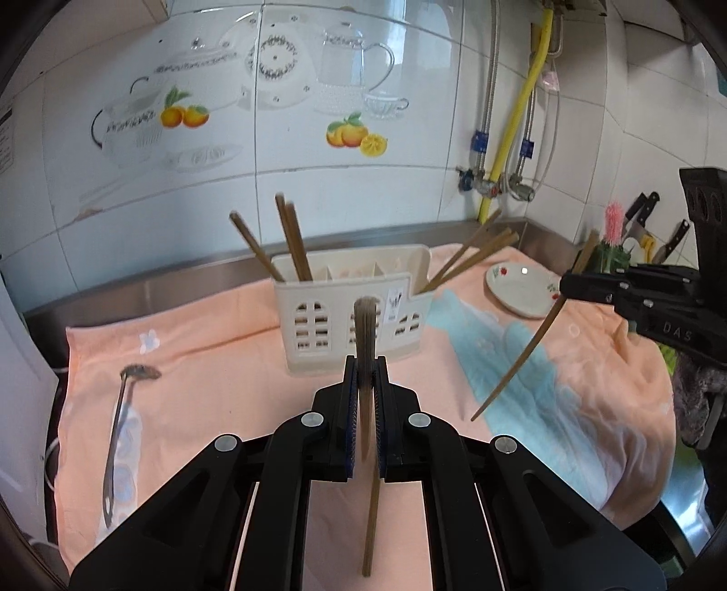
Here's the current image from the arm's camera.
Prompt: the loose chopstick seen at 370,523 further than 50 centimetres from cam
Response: Nope

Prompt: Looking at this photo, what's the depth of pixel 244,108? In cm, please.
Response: Roughly 26.9 centimetres from the viewpoint.

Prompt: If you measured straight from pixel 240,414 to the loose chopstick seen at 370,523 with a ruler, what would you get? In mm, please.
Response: Estimated: 191 millimetres.

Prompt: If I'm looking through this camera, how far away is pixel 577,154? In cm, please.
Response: 45.4 centimetres from the camera.

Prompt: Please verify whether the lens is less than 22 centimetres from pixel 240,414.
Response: Nope

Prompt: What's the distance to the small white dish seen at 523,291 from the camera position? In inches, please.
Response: 21.1 inches.

